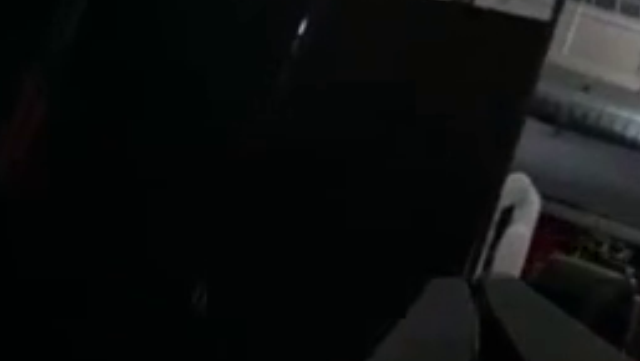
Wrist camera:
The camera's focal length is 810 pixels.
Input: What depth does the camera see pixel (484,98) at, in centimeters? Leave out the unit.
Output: 151
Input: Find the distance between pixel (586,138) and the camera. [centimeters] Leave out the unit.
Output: 435
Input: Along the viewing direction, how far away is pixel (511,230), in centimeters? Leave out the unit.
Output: 280
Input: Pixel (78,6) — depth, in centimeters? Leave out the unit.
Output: 170
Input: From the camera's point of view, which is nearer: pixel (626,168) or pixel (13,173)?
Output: pixel (13,173)
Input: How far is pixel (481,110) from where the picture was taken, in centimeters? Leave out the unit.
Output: 151
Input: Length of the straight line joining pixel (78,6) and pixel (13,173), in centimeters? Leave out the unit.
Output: 36
